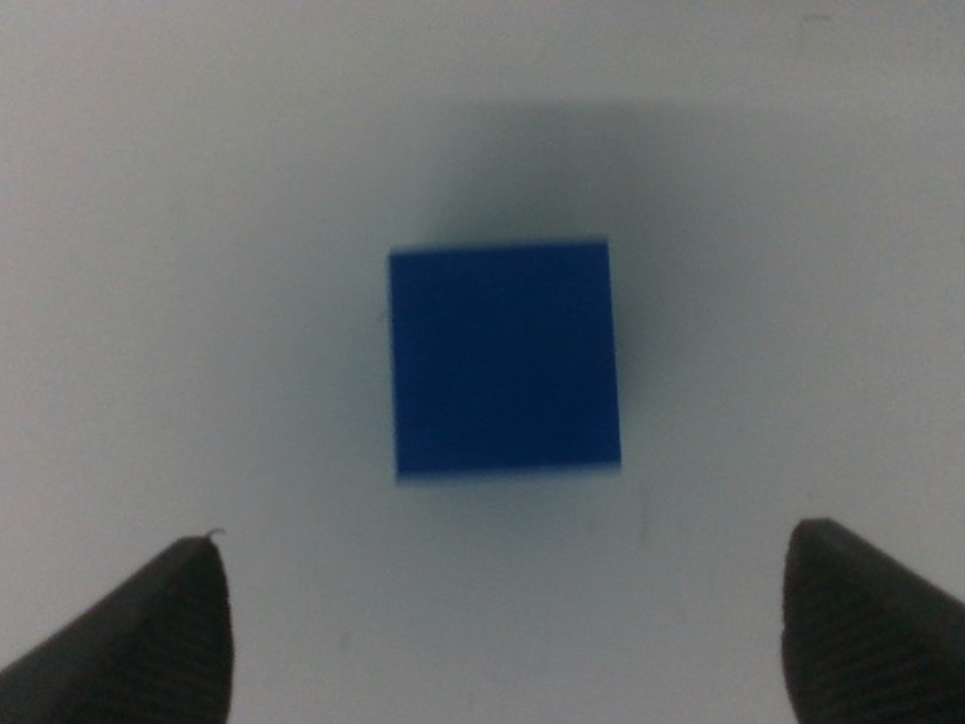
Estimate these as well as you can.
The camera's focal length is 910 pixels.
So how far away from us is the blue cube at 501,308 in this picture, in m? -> 0.20 meters.
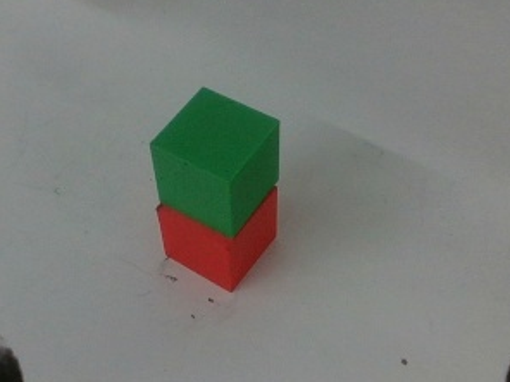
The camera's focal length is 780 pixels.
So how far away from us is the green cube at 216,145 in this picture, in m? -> 0.40 meters.
